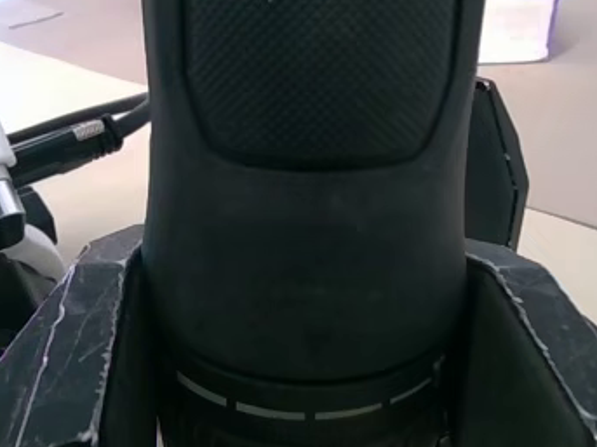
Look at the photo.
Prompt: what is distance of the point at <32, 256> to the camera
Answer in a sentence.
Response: The point at <32, 256> sits 21.0 cm from the camera.

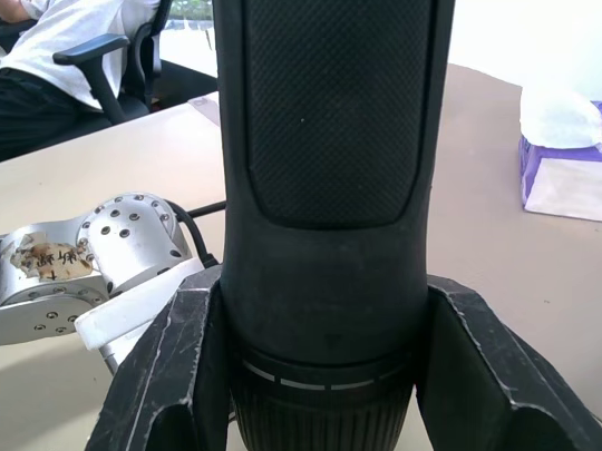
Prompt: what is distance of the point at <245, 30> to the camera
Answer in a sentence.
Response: The point at <245, 30> sits 5.6 cm from the camera.

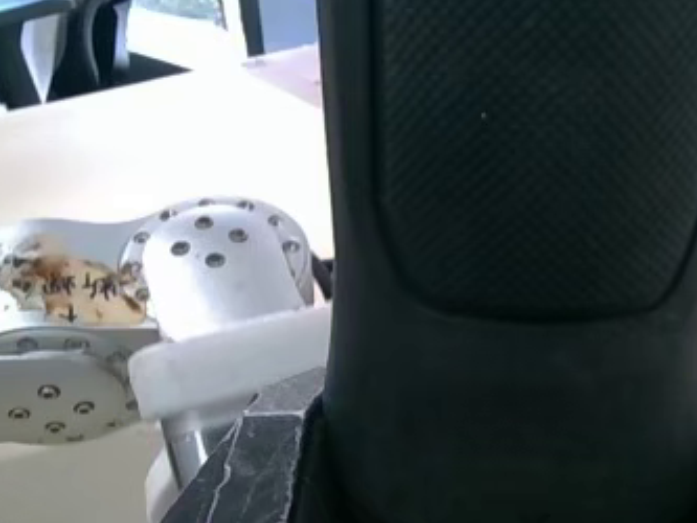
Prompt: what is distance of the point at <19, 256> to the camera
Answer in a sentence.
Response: The point at <19, 256> sits 24.1 cm from the camera.

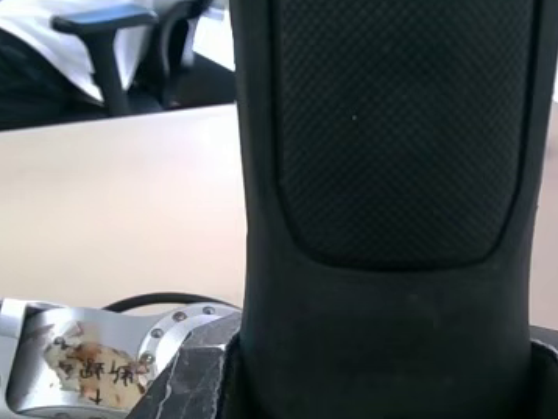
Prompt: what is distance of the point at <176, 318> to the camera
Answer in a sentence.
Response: The point at <176, 318> sits 24.2 cm from the camera.

